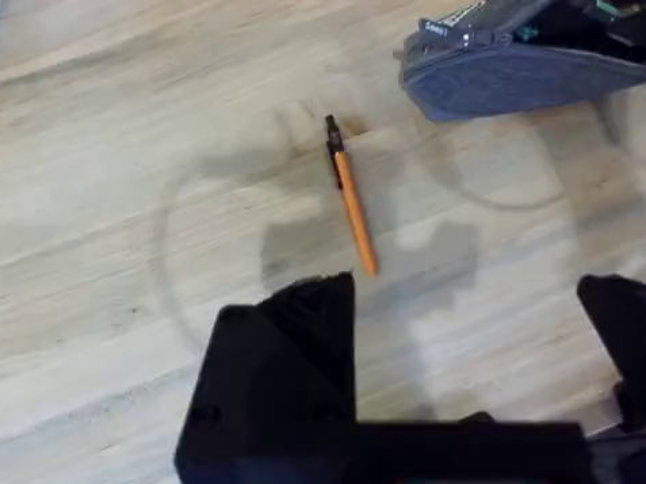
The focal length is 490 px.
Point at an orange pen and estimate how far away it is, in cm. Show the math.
Pixel: (350, 210)
Edges: (327, 117), (371, 274)
Span in pixels = √((371 − 327)² + (274 − 117)²) = 163 px
True span ≈ 14.3 cm
Distance = focal length × true span ÷ span in pixels = 490 × 14.3 ÷ 163 = 43.0 cm
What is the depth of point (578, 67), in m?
0.368
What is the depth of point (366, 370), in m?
0.461
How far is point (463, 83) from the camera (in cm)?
39.1
